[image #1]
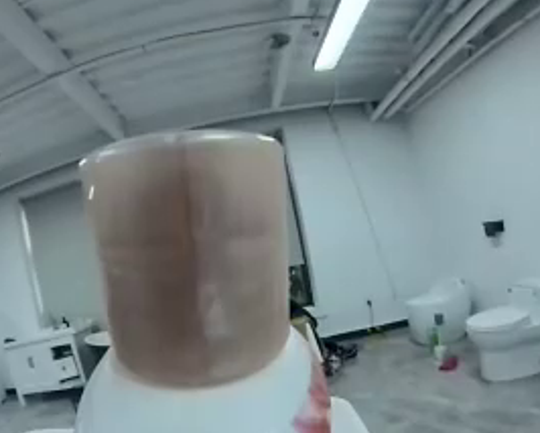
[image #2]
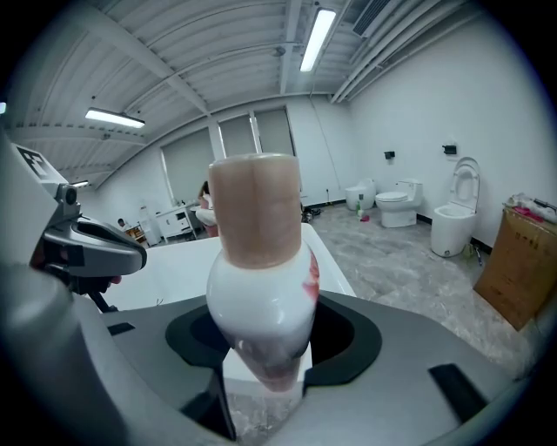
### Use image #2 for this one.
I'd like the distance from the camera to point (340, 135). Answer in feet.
8 feet

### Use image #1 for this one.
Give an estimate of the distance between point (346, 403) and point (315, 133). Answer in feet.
10 feet

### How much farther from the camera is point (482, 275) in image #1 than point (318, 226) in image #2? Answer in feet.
2 feet

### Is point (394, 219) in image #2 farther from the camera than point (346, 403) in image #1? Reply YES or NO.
YES

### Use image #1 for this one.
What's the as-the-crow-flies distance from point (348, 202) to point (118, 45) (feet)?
9 feet

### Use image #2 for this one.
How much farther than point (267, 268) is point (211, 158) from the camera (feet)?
8 feet

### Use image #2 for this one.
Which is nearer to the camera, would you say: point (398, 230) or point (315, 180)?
Point (398, 230)

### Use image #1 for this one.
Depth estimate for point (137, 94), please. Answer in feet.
9 feet

